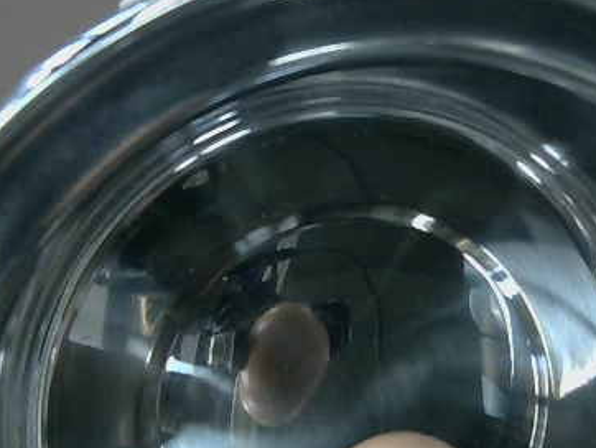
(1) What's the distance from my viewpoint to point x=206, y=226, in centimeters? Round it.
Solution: About 23 centimeters.
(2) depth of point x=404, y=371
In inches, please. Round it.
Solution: Somewhere near 10 inches.
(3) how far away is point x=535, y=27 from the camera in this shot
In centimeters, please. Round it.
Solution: 17 centimeters from the camera.
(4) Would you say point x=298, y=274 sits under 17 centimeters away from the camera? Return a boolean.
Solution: False
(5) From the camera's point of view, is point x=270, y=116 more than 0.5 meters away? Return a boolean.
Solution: False
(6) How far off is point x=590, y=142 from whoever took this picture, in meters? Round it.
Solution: It's roughly 0.20 meters from the lens.
